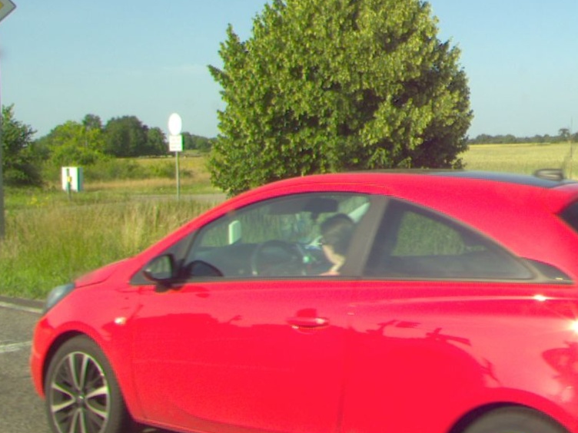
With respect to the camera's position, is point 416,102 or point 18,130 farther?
point 18,130

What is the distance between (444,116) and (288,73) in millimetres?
4060

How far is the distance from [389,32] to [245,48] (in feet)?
12.8

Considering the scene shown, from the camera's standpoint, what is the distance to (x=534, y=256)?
2705mm

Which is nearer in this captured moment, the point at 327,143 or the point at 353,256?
the point at 353,256

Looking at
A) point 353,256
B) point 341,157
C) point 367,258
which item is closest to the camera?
point 367,258

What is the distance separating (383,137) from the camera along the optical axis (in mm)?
18410

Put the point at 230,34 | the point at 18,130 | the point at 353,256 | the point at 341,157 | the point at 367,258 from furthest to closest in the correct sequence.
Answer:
the point at 18,130, the point at 230,34, the point at 341,157, the point at 353,256, the point at 367,258

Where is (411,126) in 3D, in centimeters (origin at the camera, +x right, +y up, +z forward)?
(304, 216, 1862)

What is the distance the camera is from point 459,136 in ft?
66.2

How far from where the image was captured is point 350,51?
18.5 m

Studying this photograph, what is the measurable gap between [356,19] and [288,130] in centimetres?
327

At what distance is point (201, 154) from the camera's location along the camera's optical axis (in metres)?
71.8

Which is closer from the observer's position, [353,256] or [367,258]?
[367,258]

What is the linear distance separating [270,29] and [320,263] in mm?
15648

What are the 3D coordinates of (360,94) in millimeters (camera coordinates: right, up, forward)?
(1742, 2886, 18555)

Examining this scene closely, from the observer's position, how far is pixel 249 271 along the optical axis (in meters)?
4.27

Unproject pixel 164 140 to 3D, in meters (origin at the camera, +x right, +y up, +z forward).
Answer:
(-3.52, 2.15, 23.37)

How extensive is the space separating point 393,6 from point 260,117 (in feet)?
14.5

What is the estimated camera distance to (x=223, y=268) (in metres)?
4.10

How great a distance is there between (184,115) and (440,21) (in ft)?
26.7

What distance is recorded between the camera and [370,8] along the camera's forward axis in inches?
755

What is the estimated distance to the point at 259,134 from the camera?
62.7 ft
